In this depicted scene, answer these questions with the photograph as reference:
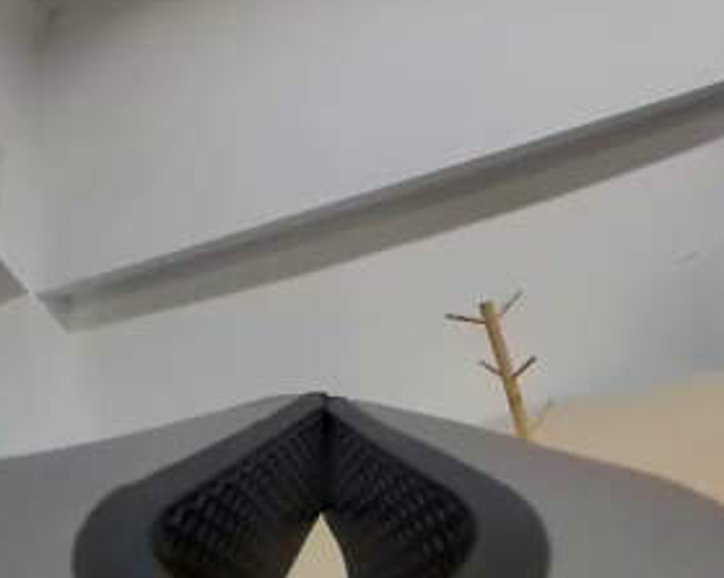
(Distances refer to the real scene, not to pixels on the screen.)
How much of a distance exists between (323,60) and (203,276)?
869mm

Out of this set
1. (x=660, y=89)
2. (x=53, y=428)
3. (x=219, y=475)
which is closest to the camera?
(x=219, y=475)

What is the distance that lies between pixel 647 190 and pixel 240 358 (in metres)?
1.452

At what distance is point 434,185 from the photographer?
3.959 ft

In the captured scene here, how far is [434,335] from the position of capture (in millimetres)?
1203

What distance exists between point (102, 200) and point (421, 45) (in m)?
1.292

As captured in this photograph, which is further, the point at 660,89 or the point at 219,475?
the point at 660,89

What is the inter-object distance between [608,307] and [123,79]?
1.999m

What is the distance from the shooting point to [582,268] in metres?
1.151

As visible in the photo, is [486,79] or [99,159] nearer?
[486,79]

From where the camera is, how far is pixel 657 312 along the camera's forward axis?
1.104 m

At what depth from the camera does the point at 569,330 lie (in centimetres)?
114.4

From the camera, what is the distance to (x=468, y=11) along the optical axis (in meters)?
1.129

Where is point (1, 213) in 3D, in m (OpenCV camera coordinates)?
(-1.376, -0.214, 1.132)

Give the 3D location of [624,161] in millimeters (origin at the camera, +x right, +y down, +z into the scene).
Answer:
(890, -382, 1150)

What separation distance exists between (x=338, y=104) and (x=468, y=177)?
1.595 feet

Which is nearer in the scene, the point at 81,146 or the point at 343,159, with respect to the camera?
the point at 343,159

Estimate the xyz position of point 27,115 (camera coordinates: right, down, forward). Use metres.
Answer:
(-1.567, -0.734, 1.322)

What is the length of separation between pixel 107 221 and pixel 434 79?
1249 mm

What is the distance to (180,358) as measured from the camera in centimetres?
130.5

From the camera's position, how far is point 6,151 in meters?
1.173

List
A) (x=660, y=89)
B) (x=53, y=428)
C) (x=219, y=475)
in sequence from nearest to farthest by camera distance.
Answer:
(x=219, y=475) < (x=660, y=89) < (x=53, y=428)

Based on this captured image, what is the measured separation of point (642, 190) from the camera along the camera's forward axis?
44.74 inches
